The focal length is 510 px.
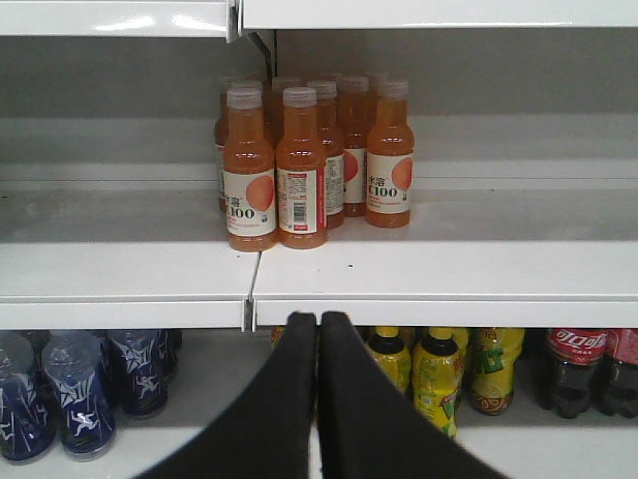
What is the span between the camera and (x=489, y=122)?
81.3 centimetres

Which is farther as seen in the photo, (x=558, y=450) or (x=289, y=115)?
(x=558, y=450)

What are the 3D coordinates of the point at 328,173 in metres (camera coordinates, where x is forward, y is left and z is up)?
(0.669, -0.012, 0.087)

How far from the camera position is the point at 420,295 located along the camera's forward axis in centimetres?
55.4

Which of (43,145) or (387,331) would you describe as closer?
(387,331)

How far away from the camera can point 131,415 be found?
0.790m

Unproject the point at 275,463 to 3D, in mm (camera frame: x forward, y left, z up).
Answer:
(63, 5, -27)

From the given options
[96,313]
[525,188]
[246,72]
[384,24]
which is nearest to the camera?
[384,24]

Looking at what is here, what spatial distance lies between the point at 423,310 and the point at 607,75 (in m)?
0.516

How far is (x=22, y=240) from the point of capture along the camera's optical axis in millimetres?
680

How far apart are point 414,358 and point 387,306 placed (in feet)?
0.560

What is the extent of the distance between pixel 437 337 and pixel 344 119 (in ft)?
1.035

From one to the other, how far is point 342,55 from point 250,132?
0.870 ft

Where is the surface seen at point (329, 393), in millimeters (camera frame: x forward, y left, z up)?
(91, -2, -27)

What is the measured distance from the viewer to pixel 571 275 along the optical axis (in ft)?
1.935

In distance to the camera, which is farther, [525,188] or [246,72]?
[525,188]

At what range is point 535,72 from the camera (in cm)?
78.0

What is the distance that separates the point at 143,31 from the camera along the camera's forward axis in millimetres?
423

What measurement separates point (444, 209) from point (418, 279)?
0.222 meters

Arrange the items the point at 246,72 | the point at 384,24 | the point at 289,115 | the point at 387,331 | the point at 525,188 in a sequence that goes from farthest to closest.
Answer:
1. the point at 525,188
2. the point at 246,72
3. the point at 387,331
4. the point at 289,115
5. the point at 384,24

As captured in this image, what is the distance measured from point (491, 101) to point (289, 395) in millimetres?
805

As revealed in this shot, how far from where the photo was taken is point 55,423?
748 millimetres

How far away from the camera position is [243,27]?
421 mm
